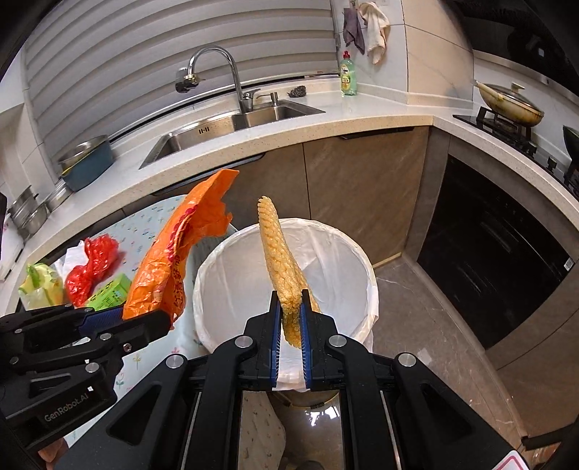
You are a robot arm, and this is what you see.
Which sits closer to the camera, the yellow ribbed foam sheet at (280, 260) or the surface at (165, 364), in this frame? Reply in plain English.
Looking at the yellow ribbed foam sheet at (280, 260) and the surface at (165, 364), what sits nearer the lens is the surface at (165, 364).
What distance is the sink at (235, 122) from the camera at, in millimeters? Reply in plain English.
From the lens, the sink at (235, 122) is about 845 millimeters away.
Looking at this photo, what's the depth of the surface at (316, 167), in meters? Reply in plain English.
Seen from the camera, the surface at (316, 167) lies at a depth of 0.597 meters.
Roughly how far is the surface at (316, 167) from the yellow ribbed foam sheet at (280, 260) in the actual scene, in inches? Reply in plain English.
Taking depth into account, the surface at (316, 167) and the yellow ribbed foam sheet at (280, 260) are 20.5 inches apart.
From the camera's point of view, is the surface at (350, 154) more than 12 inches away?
yes
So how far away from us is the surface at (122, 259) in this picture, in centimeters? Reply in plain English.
The depth of the surface at (122, 259) is 33.7 centimeters.
